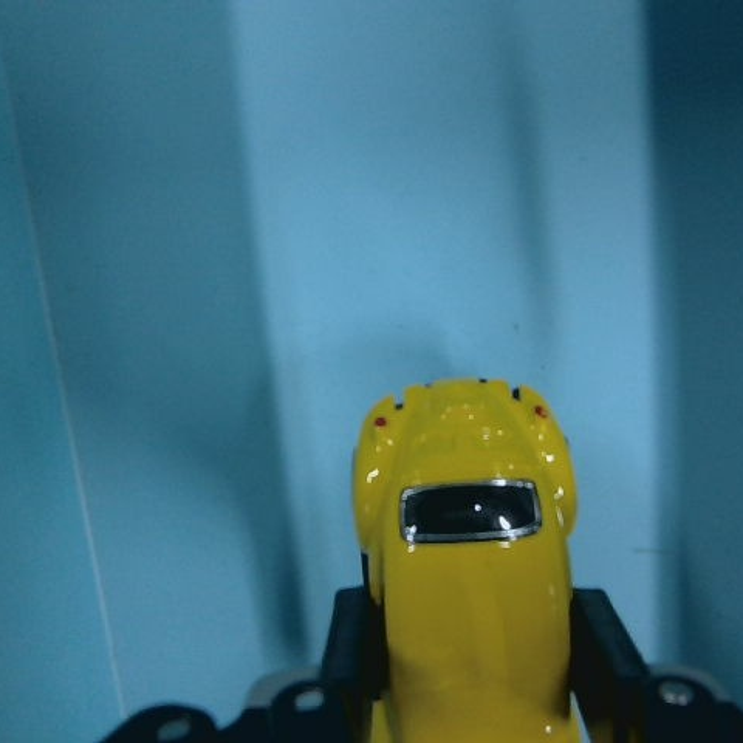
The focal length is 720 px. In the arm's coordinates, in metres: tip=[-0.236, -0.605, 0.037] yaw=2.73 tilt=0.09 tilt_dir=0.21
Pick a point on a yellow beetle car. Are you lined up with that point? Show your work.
Yellow beetle car: pixel (465, 491)
Spot straight below the gripper: (472, 635)
Offset right in the picture ≈ -0.001 m
Offset up in the picture ≈ 0.039 m
Picture right, in the arm's axes = (cos(yaw), sin(yaw)) = (cos(2.73), sin(2.73)) = (-0.916, 0.400)
Picture up, in the arm's axes = (-sin(yaw), cos(yaw)) = (-0.400, -0.916)
Move = offset right × picture right + offset up × picture up = -0.001 × (-0.916, 0.400) + 0.039 × (-0.400, -0.916) = (-0.015, -0.036) m
Target = tip + move = (-0.236, -0.605) + (-0.015, -0.036) = (-0.251, -0.641) m
Distance to move = √((-0.015)² + (-0.036)²) = 0.039 m
Lined up (within 0.02 m)? 0.039 ≥ 0.02, so no
